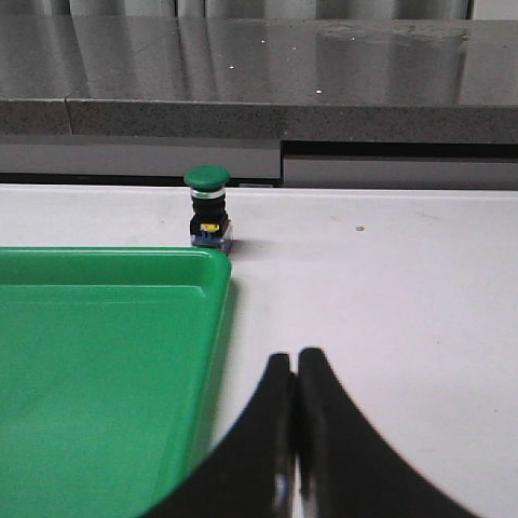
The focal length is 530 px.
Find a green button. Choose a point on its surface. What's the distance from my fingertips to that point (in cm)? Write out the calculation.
Where the fingertips would meet: at (305, 392), depth ~ 11.7 cm
Green button: at (203, 177), depth ~ 44.0 cm
Ahead = object depth - fingertip depth = 44.0 - 11.7 = 32.3 cm
Right of the fingertips ~ -7.7 cm
Down from the fingertips ~ -8.9 cm
Distance = sqrt(ahead**2 + right**2 + down**2) = sqrt(32.3**2 + (-7.7)**2 + (-8.9)**2) = 34.4 cm
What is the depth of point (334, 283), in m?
0.441
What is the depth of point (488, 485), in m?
0.283
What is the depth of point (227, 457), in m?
0.075
